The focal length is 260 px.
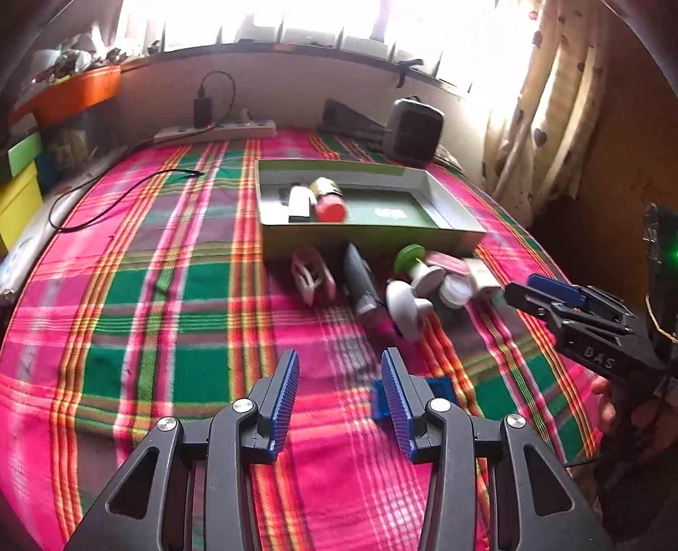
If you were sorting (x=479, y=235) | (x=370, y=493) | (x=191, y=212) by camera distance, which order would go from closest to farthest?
(x=370, y=493) < (x=191, y=212) < (x=479, y=235)

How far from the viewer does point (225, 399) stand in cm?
12.9

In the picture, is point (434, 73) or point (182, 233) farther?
point (434, 73)

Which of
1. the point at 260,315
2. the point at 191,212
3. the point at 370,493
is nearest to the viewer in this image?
the point at 370,493

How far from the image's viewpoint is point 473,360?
180 mm

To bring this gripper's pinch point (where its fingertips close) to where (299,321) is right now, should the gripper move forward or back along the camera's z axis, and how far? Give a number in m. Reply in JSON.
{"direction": "forward", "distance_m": 0.046}

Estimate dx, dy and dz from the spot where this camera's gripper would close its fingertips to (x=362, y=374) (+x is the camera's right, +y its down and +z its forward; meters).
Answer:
(0.016, 0.019, 0.027)

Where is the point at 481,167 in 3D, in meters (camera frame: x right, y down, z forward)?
(0.396, -0.336, 0.592)

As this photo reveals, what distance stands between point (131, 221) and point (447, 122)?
0.788 metres

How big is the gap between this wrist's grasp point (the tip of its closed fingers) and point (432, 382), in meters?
0.064

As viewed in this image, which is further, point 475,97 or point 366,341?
point 475,97

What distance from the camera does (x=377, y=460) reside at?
0.121 m

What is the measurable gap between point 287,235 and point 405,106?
400 mm

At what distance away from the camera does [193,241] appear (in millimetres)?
209

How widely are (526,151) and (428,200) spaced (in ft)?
1.628

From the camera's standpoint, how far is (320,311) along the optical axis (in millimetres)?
186

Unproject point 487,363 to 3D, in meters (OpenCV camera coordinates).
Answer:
(0.120, 0.060, 0.179)

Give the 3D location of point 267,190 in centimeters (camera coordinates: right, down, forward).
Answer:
(-8.4, -11.7, 28.8)

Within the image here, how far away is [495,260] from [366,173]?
20.4 centimetres

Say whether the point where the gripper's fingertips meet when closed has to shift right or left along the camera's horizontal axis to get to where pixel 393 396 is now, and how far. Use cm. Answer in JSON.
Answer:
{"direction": "right", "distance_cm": 2.1}

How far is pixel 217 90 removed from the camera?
0.413m

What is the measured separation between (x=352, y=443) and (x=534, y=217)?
3.702 feet

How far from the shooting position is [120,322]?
0.462 feet

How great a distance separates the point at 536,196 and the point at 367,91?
2.236 feet

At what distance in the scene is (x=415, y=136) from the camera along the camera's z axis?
1.426ft

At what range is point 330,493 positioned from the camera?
104 mm

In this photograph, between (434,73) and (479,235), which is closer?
(479,235)
